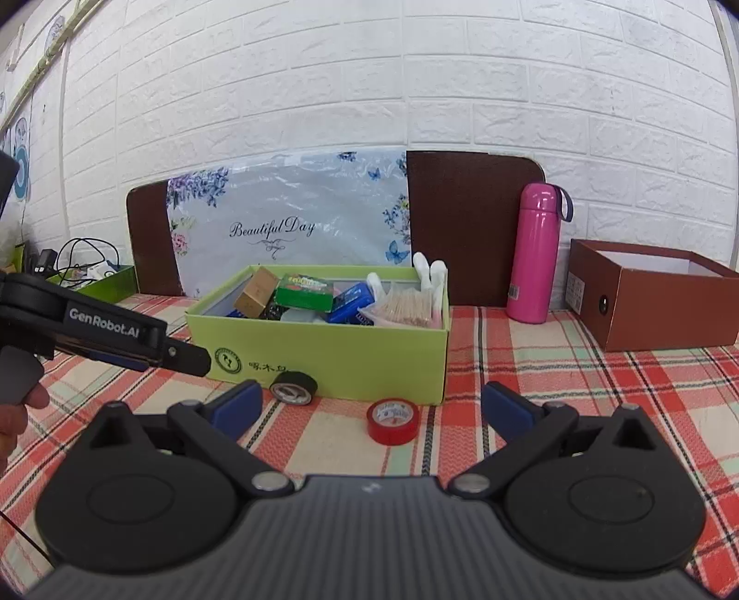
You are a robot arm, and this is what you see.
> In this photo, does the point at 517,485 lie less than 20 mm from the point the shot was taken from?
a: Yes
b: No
b: No
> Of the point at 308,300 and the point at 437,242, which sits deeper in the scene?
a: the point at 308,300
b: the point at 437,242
b: the point at 437,242
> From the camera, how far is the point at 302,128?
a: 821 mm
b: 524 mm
b: 524 mm
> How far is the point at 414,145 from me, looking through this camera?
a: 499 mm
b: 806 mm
a: 499 mm
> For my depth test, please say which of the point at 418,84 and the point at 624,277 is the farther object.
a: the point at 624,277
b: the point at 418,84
b: the point at 418,84
